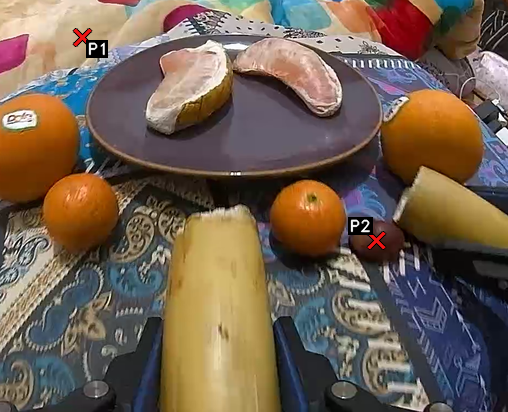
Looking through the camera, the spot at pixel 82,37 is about 40.3 centimetres away.
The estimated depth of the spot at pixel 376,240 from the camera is 14.4 centimetres.
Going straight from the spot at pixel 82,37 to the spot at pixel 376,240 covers 48.4 centimetres.
